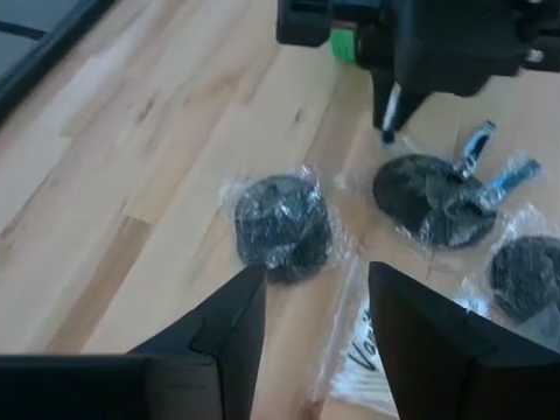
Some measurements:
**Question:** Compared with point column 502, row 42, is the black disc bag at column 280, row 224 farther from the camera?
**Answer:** yes

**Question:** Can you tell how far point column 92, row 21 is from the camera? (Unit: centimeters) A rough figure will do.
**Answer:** 47 centimetres

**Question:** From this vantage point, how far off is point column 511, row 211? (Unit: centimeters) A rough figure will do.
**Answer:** 29 centimetres

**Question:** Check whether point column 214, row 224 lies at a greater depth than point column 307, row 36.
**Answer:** yes

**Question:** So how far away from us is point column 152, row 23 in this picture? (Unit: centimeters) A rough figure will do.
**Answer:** 46 centimetres

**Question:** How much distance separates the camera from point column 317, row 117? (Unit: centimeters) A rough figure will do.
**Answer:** 36 centimetres

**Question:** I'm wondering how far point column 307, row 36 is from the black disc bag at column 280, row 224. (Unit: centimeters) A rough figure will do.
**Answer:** 14 centimetres

